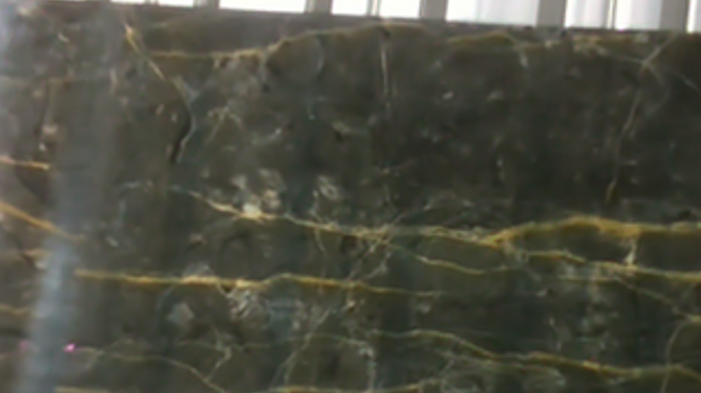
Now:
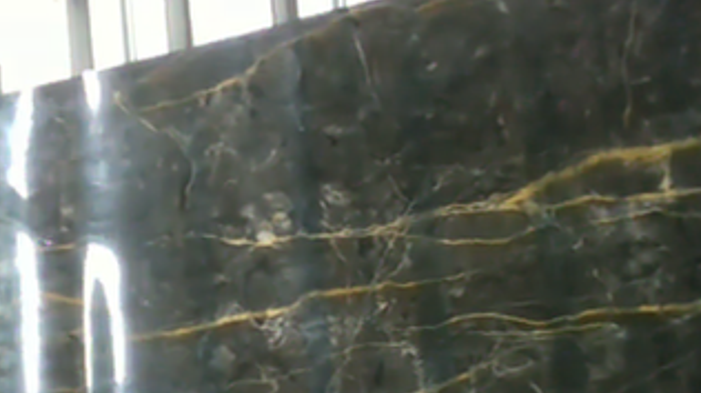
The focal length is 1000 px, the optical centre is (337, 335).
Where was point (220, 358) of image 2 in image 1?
[179, 315]
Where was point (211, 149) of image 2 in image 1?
[216, 112]
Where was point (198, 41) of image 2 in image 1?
[225, 4]
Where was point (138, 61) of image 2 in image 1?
[159, 5]
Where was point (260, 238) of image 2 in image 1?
[246, 210]
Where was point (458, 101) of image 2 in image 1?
[464, 134]
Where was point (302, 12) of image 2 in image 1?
[336, 8]
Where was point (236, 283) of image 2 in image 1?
[211, 246]
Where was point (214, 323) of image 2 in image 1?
[179, 279]
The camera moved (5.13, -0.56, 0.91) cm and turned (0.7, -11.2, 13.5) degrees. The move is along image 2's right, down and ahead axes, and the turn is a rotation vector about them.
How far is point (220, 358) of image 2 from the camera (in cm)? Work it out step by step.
Same point in image 1: (179, 315)
Lens distortion: small
Without the rotation = (179, 315) rotated by (-0.7, 11.2, -13.5) degrees = (375, 341)
Disparity in x = 375 − 220 = 155 px
Pixels from centre = 375 − 337 = 38 px
Depth = (focal length × move right − pixels from centre × move ahead) / disparity = (1000 × 5.13 − 38 × 0.91) / 155 = (5130 − 34.58) / 155 = 5095.42 / 155 = 32.9 cm
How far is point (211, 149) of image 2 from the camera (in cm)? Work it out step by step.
Same point in image 1: (216, 112)
Lens distortion: small
Without the rotation = (216, 112) rotated by (-0.7, 11.2, -13.5) degrees = (364, 138)
Disparity in x = 364 − 211 = 153 px
Pixels from centre = 364 − 337 = 27 px
Depth = (focal length × move right − pixels from centre × move ahead) / disparity = (1000 × 5.13 − 27 × 0.91) / 153 = (5130 − 24.57) / 153 = 5105.43 / 153 = 33.4 cm
